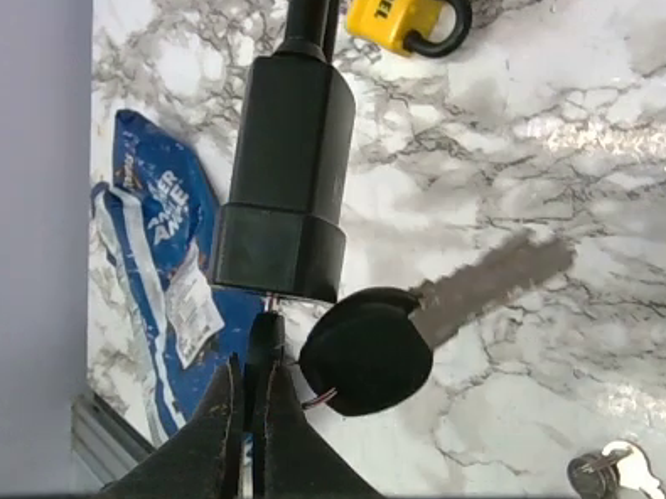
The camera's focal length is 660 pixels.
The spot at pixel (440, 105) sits 0.346 m from the camera.
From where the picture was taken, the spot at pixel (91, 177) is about 0.711 m away.
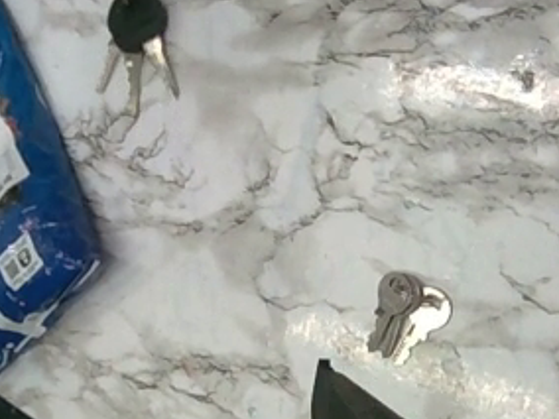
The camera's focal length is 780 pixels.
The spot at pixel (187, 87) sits 0.436 m from the camera.
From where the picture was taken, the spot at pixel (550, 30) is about 0.326 m away.
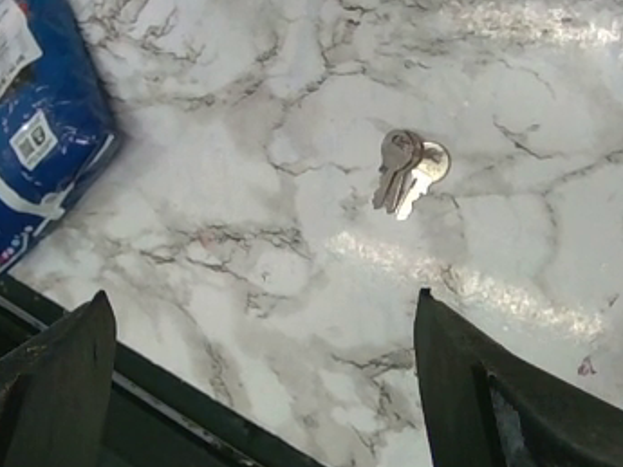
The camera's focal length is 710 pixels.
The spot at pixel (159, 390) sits 0.456 m from the camera.
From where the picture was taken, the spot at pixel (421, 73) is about 0.328 m away.
